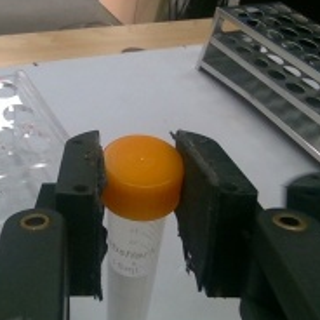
Input: Could you work out the distance between the surface at column 120, row 35 and the orange-capped tube @ column 136, row 244?
(a) 27.2 inches
(b) 17.9 inches
Output: (b) 17.9 inches
Input: Is the surface at column 143, row 119 less than 10 inches away from where the picture was taken?
(a) Yes
(b) No
Output: (b) No
Input: From where this photo was taken, how far away is the orange-capped tube @ column 136, row 244?
(a) 8.4 inches
(b) 3.8 inches
Output: (b) 3.8 inches
Input: quick q: the surface at column 54, row 162 under 10 inches from the cam?
(a) No
(b) Yes
Output: (b) Yes
Input: I need the depth offset of the surface at column 120, row 35 relative to the surface at column 98, row 122, please.
(a) 3.8 inches
(b) 6.9 inches
Output: (b) 6.9 inches
Input: Would you say the surface at column 18, row 9 lies more than 30 inches from where the camera is?
(a) No
(b) Yes
Output: (b) Yes
Input: Determine the distance from the surface at column 18, row 9 to the surface at column 98, row 122.
(a) 75.1 inches
(b) 147.3 inches
(c) 289.2 inches
Output: (a) 75.1 inches
Input: Please estimate how far the surface at column 54, row 162 lies from the surface at column 28, row 110.
(a) 1.6 inches
(b) 1.1 inches
Output: (a) 1.6 inches
